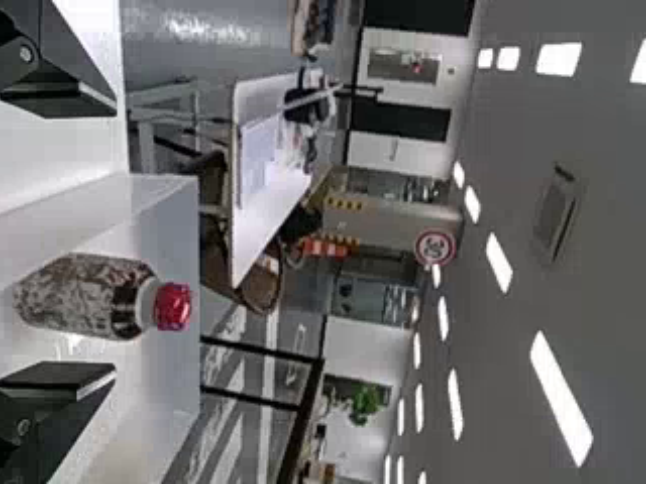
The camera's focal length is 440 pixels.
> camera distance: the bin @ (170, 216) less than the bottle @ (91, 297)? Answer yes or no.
No
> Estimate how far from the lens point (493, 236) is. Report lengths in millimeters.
6127 mm
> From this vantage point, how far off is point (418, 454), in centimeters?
848.9 cm
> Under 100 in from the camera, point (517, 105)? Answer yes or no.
No
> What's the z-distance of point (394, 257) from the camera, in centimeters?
1345.1 cm
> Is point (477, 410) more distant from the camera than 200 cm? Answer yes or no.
Yes
